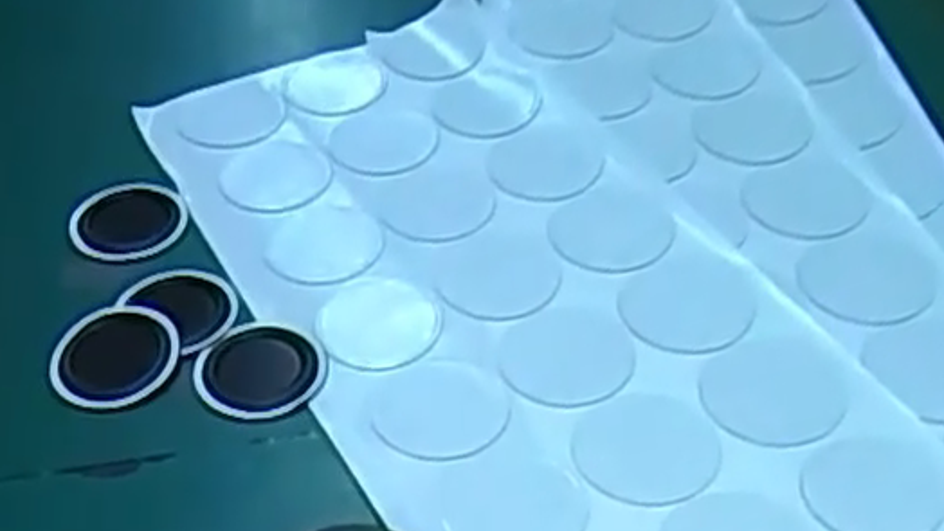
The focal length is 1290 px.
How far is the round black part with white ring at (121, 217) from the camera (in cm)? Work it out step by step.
Edge pixels: (67, 233), (186, 211)
Real span: about 4.0 cm
Apparent span = sqrt((186 - 67)^2 + (233 - 211)^2) = 121 px
Depth = focal length * real span / apparent span = 1290 * 4.0 / 121 = 42.6 cm
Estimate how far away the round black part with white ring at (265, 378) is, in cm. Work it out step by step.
Edge pixels: (191, 373), (322, 372)
Real span: about 3.8 cm
Apparent span = sqrt((322 - 191)^2 + (373 - 372)^2) = 131 px
Depth = focal length * real span / apparent span = 1290 * 3.8 / 131 = 37.4 cm
